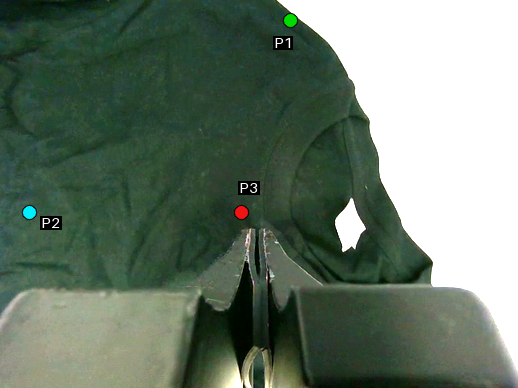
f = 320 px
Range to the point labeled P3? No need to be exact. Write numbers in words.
Two hundred forty-four millimetres

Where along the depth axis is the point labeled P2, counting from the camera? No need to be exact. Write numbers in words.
Two hundred thirty-four millimetres

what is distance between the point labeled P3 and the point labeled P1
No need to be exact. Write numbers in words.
One hundred forty-four millimetres

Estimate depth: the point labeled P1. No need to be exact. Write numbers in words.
Two hundred twenty-eight millimetres

